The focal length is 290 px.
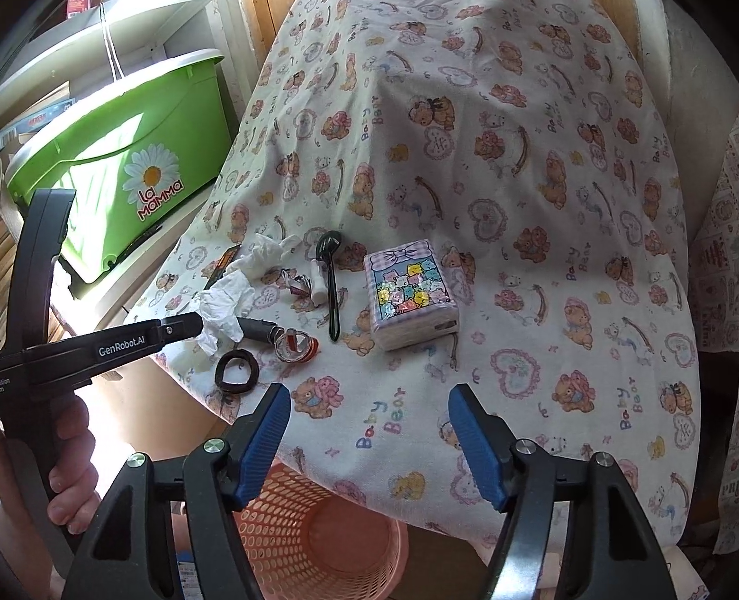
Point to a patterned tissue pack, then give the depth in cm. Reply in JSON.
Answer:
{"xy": [408, 296], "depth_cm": 17.8}

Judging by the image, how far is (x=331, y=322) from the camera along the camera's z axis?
0.21 metres

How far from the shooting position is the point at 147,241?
1.238ft

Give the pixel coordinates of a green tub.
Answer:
(119, 159)

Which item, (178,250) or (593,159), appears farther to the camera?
(178,250)

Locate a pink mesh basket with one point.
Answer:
(322,538)

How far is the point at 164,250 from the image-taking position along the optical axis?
38.2 centimetres

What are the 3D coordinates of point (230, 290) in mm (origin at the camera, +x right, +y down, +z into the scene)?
(-125, -10, 242)

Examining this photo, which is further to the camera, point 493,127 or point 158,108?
point 158,108

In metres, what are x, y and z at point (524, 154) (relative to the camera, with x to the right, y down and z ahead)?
(0.119, -0.114, 0.182)

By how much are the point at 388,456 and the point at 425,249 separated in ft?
0.46

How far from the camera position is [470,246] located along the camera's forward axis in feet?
0.74

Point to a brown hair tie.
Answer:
(237, 367)

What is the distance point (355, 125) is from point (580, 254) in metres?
0.23

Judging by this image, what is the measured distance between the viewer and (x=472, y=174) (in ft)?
0.69

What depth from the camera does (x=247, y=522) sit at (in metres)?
0.30

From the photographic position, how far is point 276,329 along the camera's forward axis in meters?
0.21

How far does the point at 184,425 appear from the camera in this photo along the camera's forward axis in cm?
47.7

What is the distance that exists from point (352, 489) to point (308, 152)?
0.29 metres

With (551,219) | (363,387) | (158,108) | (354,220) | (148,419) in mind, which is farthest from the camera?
(148,419)

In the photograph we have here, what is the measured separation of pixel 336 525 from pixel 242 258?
497mm
